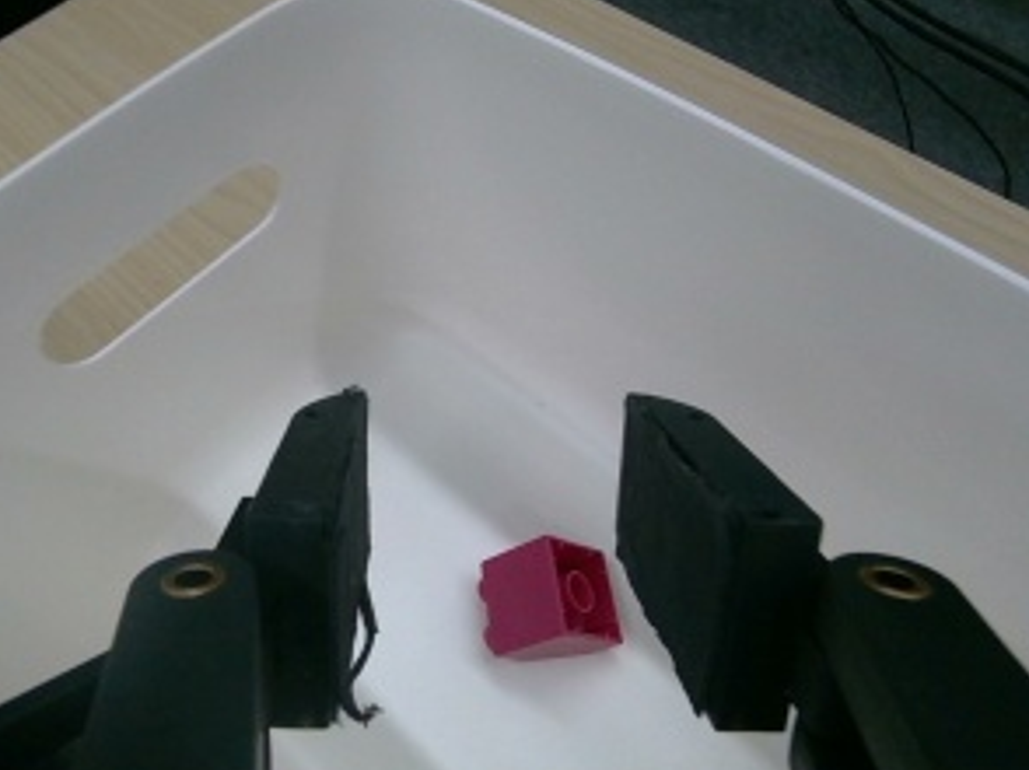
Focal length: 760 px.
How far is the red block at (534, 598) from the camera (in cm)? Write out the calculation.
True span: about 4.0 cm
Edges: (484, 604), (609, 590)
Span in the image = sqrt((609 - 484)^2 + (604 - 590)^2) = 126 px
Distance from the camera = focal length * true span / span in the image = 760 * 4.0 / 126 = 24.1 cm
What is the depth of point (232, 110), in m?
0.201
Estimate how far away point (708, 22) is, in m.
1.352
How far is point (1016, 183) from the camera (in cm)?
114.7
